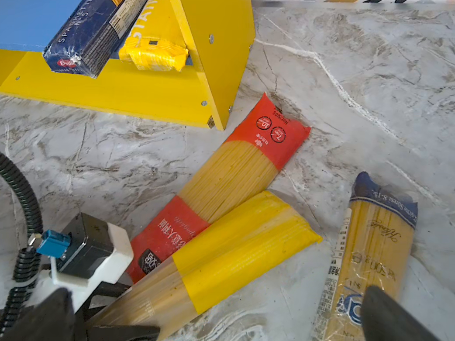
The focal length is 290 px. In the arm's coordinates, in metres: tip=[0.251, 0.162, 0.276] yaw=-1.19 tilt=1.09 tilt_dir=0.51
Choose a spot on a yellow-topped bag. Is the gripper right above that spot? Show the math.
Yellow-topped bag: pixel (152, 48)
Where the gripper would land: (276, 337)
Error right in the image ≈ -0.087 m
Error up in the image ≈ 0.235 m
Image right, in the arm's axes = (cos(yaw), sin(yaw)) = (cos(-1.19), sin(-1.19)) = (0.372, -0.928)
Image up, in the arm's axes = (-sin(yaw), cos(yaw)) = (0.928, 0.372)
Move = error right × image right + error up × image up = -0.087 × (0.372, -0.928) + 0.235 × (0.928, 0.372) = (0.186, 0.168) m
Target = tip + move = (0.251, 0.162) + (0.186, 0.168) = (0.437, 0.330) m
Distance to move = √(0.186² + 0.168²) = 0.251 m
Lined up (within 0.02 m)? 0.251 ≥ 0.02, so no
